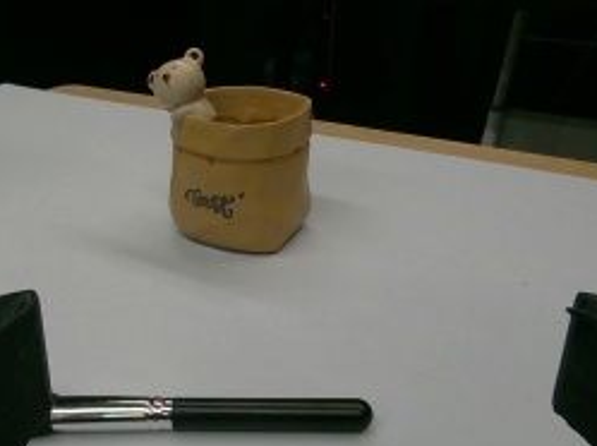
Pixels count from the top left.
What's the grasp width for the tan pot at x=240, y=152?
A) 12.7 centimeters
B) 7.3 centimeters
B) 7.3 centimeters
